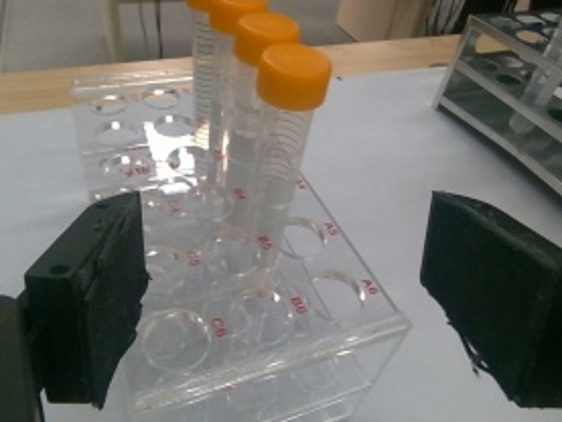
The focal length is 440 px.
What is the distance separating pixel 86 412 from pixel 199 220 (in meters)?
0.089

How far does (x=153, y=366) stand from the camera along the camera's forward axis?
0.107 m

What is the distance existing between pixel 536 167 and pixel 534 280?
0.255m

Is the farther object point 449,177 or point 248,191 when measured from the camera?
point 449,177

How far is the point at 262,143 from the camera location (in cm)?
14.3

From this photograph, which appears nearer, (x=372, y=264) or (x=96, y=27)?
(x=372, y=264)

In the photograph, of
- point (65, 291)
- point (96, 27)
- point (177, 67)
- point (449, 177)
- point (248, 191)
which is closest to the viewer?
point (65, 291)

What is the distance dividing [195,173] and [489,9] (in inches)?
59.06

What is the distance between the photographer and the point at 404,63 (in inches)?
18.45

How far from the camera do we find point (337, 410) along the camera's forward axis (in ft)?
0.530

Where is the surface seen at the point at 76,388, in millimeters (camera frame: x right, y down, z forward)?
(-33, 28, 67)

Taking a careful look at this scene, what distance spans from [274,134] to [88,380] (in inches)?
3.58

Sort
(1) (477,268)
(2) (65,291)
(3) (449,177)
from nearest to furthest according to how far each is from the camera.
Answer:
(2) (65,291) → (1) (477,268) → (3) (449,177)

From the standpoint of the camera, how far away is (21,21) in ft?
6.218

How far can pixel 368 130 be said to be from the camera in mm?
329

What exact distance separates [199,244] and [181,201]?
2.0 cm

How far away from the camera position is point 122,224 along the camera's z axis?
0.269 ft

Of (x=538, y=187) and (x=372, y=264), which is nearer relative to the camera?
(x=372, y=264)

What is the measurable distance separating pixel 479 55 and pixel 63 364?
0.354m

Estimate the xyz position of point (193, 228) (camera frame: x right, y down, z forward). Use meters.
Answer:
(-0.029, 0.006, 0.143)

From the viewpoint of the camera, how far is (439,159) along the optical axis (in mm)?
316

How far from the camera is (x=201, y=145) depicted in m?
0.176

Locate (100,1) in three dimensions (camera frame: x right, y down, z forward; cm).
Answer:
(-91.5, -106.6, 215.5)
